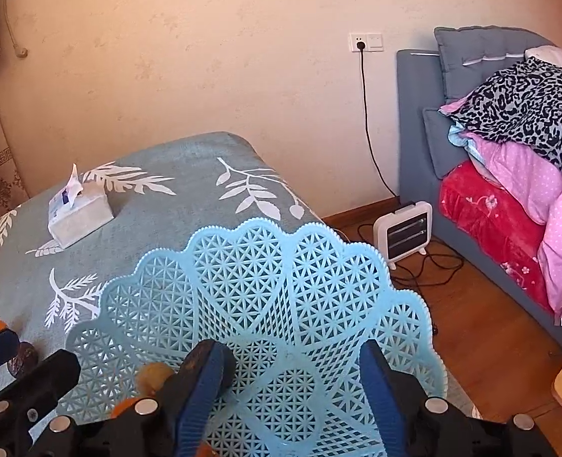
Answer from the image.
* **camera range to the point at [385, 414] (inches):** 3.0
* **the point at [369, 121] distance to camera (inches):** 53.6
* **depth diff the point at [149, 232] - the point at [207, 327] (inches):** 5.4
